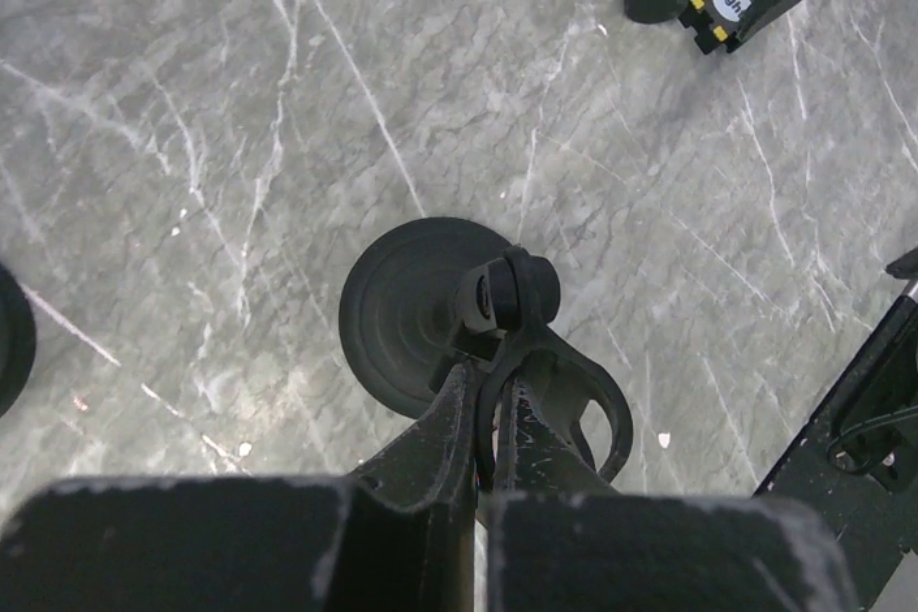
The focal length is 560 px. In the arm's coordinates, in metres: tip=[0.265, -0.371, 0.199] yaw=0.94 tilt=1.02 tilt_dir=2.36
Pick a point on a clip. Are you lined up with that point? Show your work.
Clip: at (539, 349)
Going straight down, the gripper lands at: (434, 380)
Offset right in the image: about 0.009 m
Offset up in the image: about 0.009 m
Image right, in the arm's axes = (cos(yaw), sin(yaw)) = (cos(0.94), sin(0.94)) = (0.590, 0.808)
Image up, in the arm's axes = (-sin(yaw), cos(yaw)) = (-0.808, 0.590)
Move = offset right * image right + offset up * image up = 0.009 * (0.590, 0.808) + 0.009 * (-0.808, 0.590) = (-0.002, 0.013) m
Target = tip + move = (0.265, -0.371) + (-0.002, 0.013) = (0.263, -0.358) m
Distance to move = sqrt((-0.002)^2 + 0.013^2) = 0.013 m
Lined up (within 0.02 m)? 0.013 < 0.02, so yes
